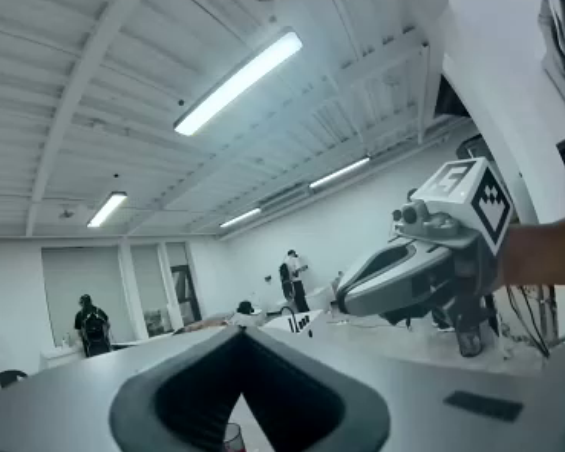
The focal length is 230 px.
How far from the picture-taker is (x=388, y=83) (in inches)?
98.13

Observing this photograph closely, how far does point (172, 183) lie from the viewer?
123.03 inches

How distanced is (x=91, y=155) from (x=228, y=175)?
2.067 metres

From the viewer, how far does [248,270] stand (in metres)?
5.928

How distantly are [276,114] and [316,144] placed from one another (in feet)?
4.142

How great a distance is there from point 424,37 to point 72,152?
11.834 feet

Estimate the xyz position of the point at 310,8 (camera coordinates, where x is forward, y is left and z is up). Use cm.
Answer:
(130.1, -26.3, 155.0)

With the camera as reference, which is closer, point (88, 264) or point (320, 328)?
point (320, 328)

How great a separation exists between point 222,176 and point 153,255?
2.750m

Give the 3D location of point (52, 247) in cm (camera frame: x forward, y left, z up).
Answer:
(286.8, 399.9, -42.1)

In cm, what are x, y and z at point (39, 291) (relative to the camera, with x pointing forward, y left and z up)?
(244.7, 388.8, -114.3)

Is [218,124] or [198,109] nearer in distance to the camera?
[198,109]

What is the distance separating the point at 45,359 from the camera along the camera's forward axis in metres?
2.153

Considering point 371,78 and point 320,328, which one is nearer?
point 371,78

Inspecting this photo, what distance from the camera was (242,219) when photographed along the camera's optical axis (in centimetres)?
538.4

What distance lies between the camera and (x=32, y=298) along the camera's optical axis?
91.57 inches

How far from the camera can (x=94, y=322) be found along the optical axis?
2.452 meters

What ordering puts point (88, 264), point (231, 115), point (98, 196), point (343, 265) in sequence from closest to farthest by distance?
point (231, 115), point (98, 196), point (88, 264), point (343, 265)

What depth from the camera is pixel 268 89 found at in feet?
6.678

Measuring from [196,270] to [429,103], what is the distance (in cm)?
546.1

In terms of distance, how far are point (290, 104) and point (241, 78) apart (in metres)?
1.084

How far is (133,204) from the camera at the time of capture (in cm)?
329.2

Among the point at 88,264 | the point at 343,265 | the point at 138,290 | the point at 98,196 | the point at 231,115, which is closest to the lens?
the point at 231,115
